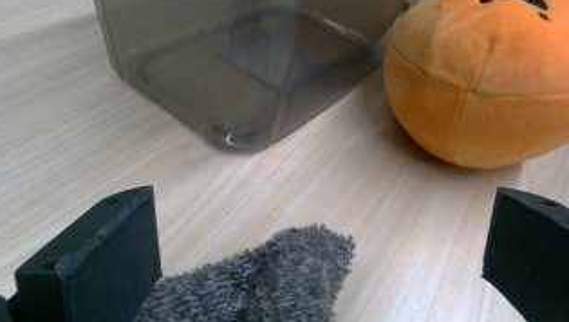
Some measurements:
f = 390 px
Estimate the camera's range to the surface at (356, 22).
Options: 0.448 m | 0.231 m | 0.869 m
0.231 m
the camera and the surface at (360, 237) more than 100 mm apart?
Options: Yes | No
Yes
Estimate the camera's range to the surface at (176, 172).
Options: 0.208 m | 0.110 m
0.208 m
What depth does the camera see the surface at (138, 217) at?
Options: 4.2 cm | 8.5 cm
8.5 cm
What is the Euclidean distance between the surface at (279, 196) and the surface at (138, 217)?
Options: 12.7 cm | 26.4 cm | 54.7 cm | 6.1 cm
12.7 cm
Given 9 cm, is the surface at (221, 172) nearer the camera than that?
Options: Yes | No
No
